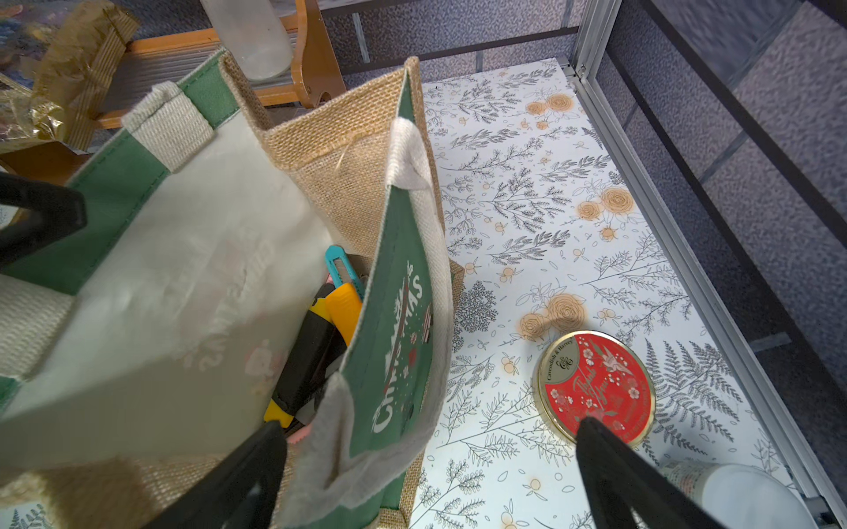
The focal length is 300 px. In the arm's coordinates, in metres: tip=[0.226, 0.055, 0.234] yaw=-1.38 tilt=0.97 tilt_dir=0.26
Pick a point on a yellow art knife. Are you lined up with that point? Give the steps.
Yellow art knife: pixel (345, 307)
Going straight down, the gripper lands at: (450, 439)
Gap right in the image ≈ -0.106 m
Gap up in the image ≈ 0.112 m
Image right, in the arm's axes = (cos(yaw), sin(yaw)) = (cos(-1.38), sin(-1.38)) = (0.190, -0.982)
Image up, in the arm's axes = (-sin(yaw), cos(yaw)) = (0.982, 0.190)
Move = gap right × image right + gap up × image up = -0.106 × (0.190, -0.982) + 0.112 × (0.982, 0.190) = (0.090, 0.125) m
Goal = tip + move = (0.226, 0.055) + (0.090, 0.125) = (0.316, 0.180) m
Distance to move = √(0.090² + 0.125²) = 0.154 m
Lined up (within 0.02 m)? 0.154 ≥ 0.02, so no
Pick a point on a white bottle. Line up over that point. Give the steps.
White bottle: pixel (742, 498)
Going straight down, the gripper lands at: (450, 439)
Gap right in the image ≈ 0.206 m
Gap up in the image ≈ -0.032 m
Image right, in the arm's axes = (cos(yaw), sin(yaw)) = (cos(-1.38), sin(-1.38)) = (0.190, -0.982)
Image up, in the arm's axes = (-sin(yaw), cos(yaw)) = (0.982, 0.190)
Move = gap right × image right + gap up × image up = 0.206 × (0.190, -0.982) + (-0.032) × (0.982, 0.190) = (0.008, -0.208) m
Goal = tip + move = (0.226, 0.055) + (0.008, -0.208) = (0.234, -0.153) m
Distance to move = √(0.008² + (-0.208)²) = 0.208 m
Lined up before moving (within 0.02 m)? 0.208 ≥ 0.02, so no
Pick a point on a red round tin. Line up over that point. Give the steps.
Red round tin: pixel (596, 387)
Going straight down, the gripper lands at: (450, 439)
Gap right in the image ≈ 0.136 m
Gap up in the image ≈ 0.041 m
Image right, in the arm's axes = (cos(yaw), sin(yaw)) = (cos(-1.38), sin(-1.38)) = (0.190, -0.982)
Image up, in the arm's axes = (-sin(yaw), cos(yaw)) = (0.982, 0.190)
Move = gap right × image right + gap up × image up = 0.136 × (0.190, -0.982) + 0.041 × (0.982, 0.190) = (0.066, -0.126) m
Goal = tip + move = (0.226, 0.055) + (0.066, -0.126) = (0.292, -0.071) m
Distance to move = √(0.066² + (-0.126)²) = 0.142 m
Lined up before moving (within 0.02 m)? 0.142 ≥ 0.02, so no
